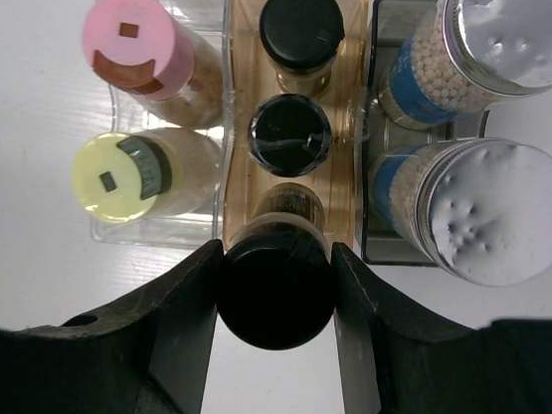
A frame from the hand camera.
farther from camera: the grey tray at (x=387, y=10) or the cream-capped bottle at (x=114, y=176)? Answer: grey tray
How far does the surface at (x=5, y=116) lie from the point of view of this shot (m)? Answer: 0.304
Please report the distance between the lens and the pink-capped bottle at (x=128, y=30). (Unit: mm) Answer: 186
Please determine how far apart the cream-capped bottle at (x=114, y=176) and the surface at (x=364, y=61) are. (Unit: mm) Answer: 154
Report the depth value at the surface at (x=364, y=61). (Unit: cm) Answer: 22.9
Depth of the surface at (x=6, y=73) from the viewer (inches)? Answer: 11.8
